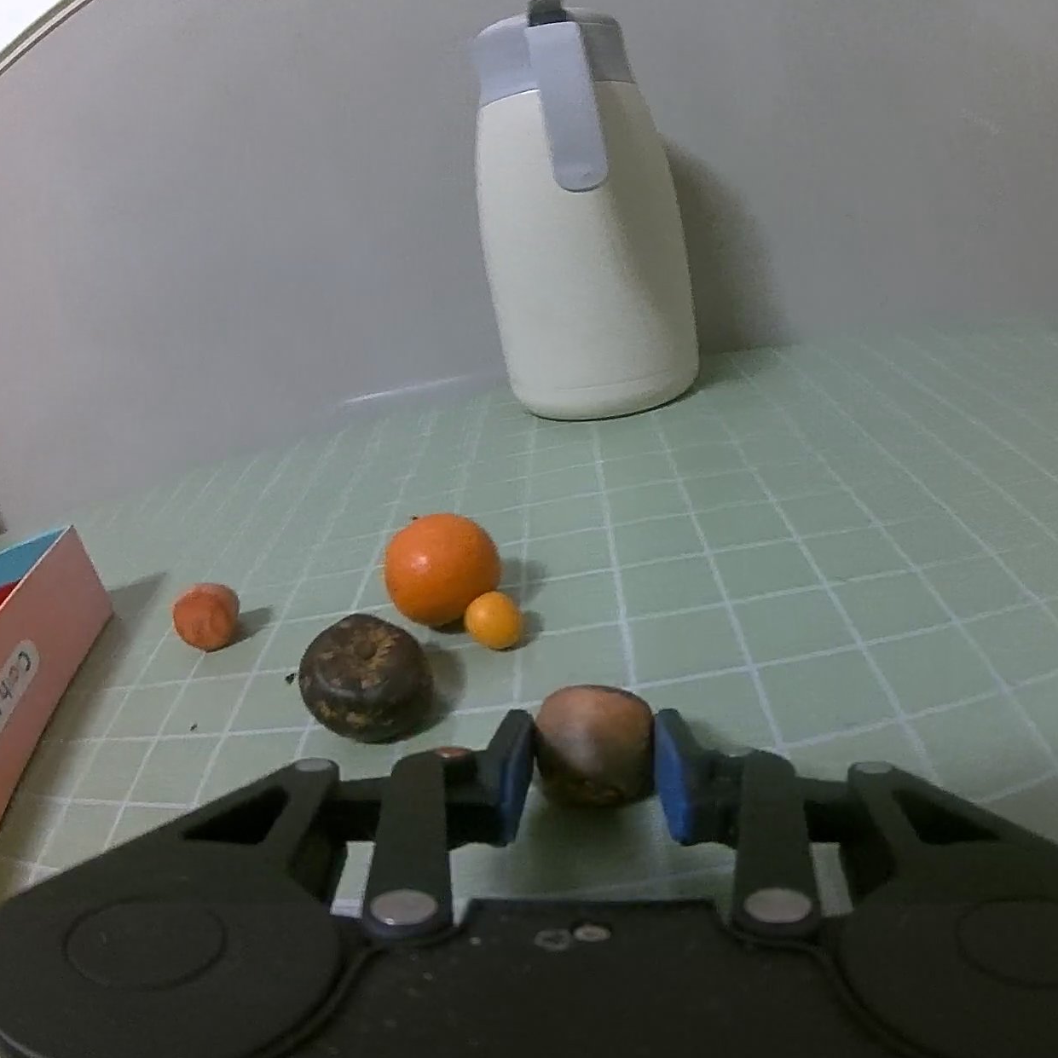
- Using screen coordinates where y increases downward, is the dy needed to move a cursor from the brown fruit near (592, 743) to the grey lid negative or positive?
- Negative
- To get the grey lid sharp after focusing on the brown fruit near (592, 743), would the focus have to move farther out?
- Yes
- If they were exactly equal in size, which would fill more of the frame: the orange near (440, 563) or the brown fruit near (592, 743)?
- The brown fruit
